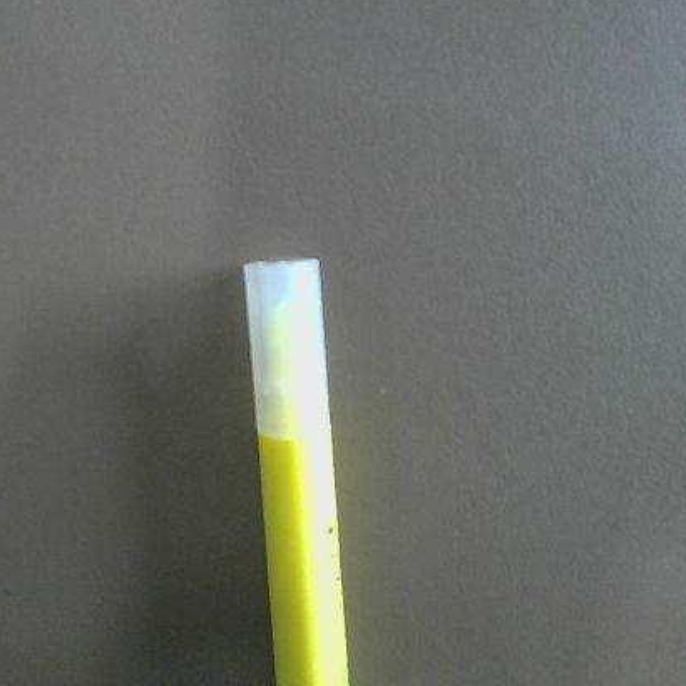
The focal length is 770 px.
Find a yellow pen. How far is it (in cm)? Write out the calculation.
Location: (286, 330)
Edge pixels: (262, 476), (332, 471)
Apparent span = √((332 − 262)² + (476 − 471)²) = 70 px
Real span ≈ 1.4 cm
Distance from the camera = focal length × real span / apparent span = 770 × 1.4 / 70 = 15.4 cm
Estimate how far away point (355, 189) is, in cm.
16.6
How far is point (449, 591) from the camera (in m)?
0.17
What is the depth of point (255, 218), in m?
0.17
